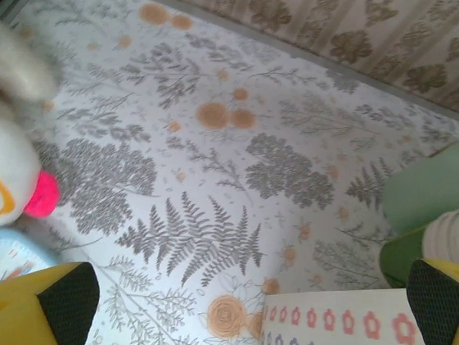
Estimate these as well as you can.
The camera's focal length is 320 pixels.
Input: Is the green holder at pixel (439, 183) less than 200 mm away from the gripper tips or not? Write 1 for yes and 0 for no.
Output: 0
